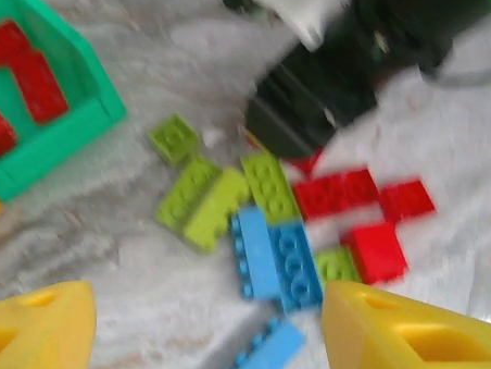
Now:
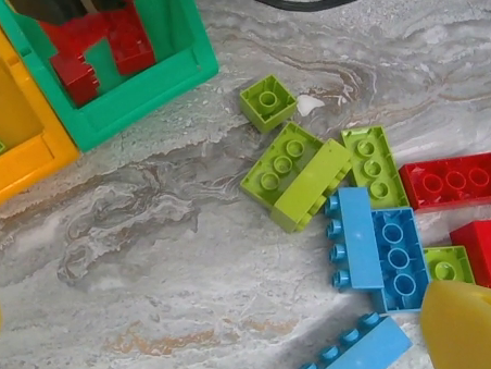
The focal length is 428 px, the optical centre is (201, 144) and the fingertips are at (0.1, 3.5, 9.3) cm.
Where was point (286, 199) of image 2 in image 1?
[194, 226]
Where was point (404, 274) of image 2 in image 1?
[299, 279]
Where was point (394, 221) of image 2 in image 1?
[289, 233]
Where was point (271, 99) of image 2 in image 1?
[175, 135]
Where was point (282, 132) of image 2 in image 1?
[189, 163]
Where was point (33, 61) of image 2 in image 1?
out of view
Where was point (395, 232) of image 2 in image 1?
[290, 243]
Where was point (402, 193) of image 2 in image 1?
[295, 206]
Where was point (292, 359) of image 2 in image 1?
[211, 368]
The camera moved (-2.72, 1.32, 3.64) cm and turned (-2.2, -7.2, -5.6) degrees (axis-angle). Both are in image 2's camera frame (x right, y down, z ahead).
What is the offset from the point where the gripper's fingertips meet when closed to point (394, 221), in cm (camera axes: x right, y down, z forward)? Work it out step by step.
Match in image 1: (289, 233)
Lens distortion: small
With the camera's turn undone = (289, 233) rotated by (2.2, 7.2, 5.6) degrees = (337, 230)
Shift in x = 337 - 394 = -57 px
Pixels from centre = 337 - 201 = 136 px
Depth = (focal length * move right - pixels from centre * move ahead) / shift = (428 * (-2.72) - 136 * 3.64) / (-57) = (-1164.16 - 495.04) / (-57) = -1659.2 / (-57) = 29.1 cm
Right of the camera = (x - centre x) * depth / focal length = (394 - 201) * 29.1 / 428 = 13.1 cm
Down from the camera = (y - centre y) * depth / focal length = (221 - 144) * 29.1 / 428 = 5.2 cm
From the fingertips = (right, down, depth) - fingertips = (13.1, 5.2, 29.1) - (0.1, 3.5, 9.3) = (13.0, 1.7, 19.8) cm
Would the fingertips close on that exact spot? no
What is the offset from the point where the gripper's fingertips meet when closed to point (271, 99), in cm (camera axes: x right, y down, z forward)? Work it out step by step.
Match in image 1: (175, 135)
Lens distortion: small
With the camera's turn undone = (175, 135) rotated by (2.2, 7.2, 5.6) degrees = (231, 119)
Shift in x = 231 - 271 = -40 px
Pixels from centre = 231 - 201 = 30 px
Depth = (focal length * move right - pixels from centre * move ahead) / shift = (428 * (-2.72) - 30 * 3.64) / (-40) = (-1164.16 - 109.2) / (-40) = -1273.36 / (-40) = 31.8 cm
Right of the camera = (x - centre x) * depth / focal length = (271 - 201) * 31.8 / 428 = 5.2 cm
Down from the camera = (y - centre y) * depth / focal length = (99 - 144) * 31.8 / 428 = -3.3 cm
From the fingertips = (right, down, depth) - fingertips = (5.2, -3.3, 31.8) - (0.1, 3.5, 9.3) = (5.1, -6.8, 22.5) cm
Would the fingertips close on that exact spot? no
